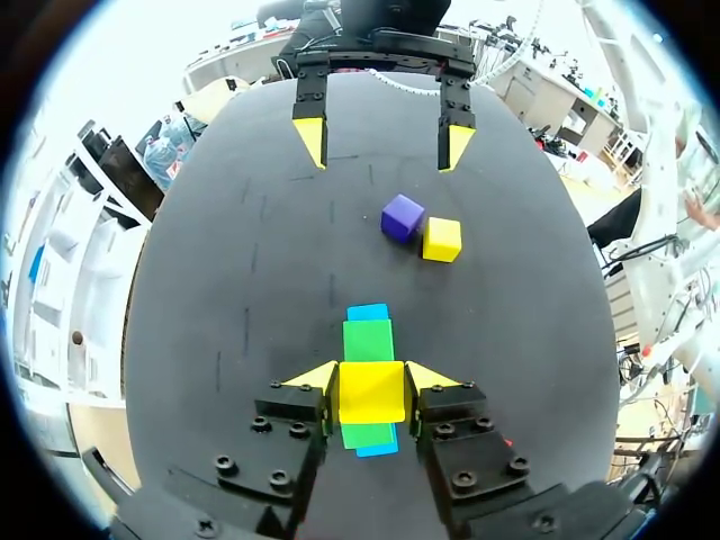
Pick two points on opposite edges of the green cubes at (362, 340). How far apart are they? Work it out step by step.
Real size: about 2.9 cm
Edges: (344, 342), (392, 339)
Apparent size = sqrt((392 - 344)^2 + (342 - 339)^2) = 48 px
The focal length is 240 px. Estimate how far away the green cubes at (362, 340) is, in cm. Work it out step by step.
Depth = focal length * real size / apparent size = 240 * 2.9 / 48 = 14.5 cm
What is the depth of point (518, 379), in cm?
18.2
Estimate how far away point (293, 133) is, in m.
0.312
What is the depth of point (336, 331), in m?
0.201
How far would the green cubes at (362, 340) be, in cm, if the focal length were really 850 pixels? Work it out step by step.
Depth = focal length * real size / apparent size = 850 * 2.9 / 48 = 51.4 cm
